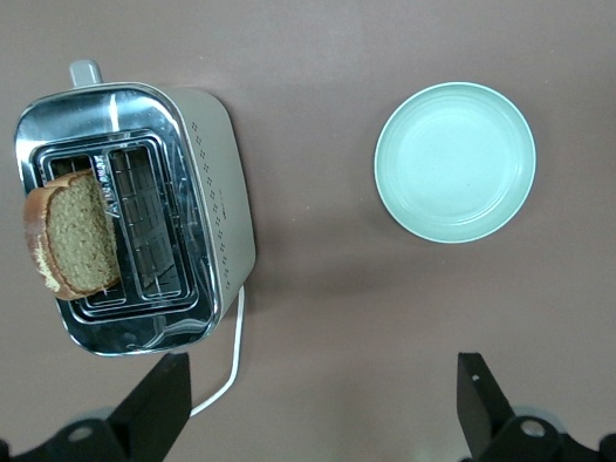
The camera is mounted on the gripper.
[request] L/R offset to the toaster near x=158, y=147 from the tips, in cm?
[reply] 16.0 centimetres to the left, more or less.
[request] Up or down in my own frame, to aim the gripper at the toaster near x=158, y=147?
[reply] In the gripper frame, the vertical direction toward the toaster near x=158, y=147 is up.
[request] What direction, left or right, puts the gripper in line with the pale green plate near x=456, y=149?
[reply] Hmm, right.
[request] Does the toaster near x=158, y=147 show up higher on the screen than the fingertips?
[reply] Yes.
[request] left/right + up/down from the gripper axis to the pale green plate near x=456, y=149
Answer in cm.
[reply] It's 13.8 centimetres to the right and 7.7 centimetres up.
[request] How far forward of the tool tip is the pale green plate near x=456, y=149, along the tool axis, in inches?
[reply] About 16.3 inches along the axis.
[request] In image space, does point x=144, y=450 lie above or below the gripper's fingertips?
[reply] Point x=144, y=450 appears below the gripper's fingertips in the image.
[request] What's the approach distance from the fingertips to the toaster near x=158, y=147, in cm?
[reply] Looks like 23.6 centimetres.
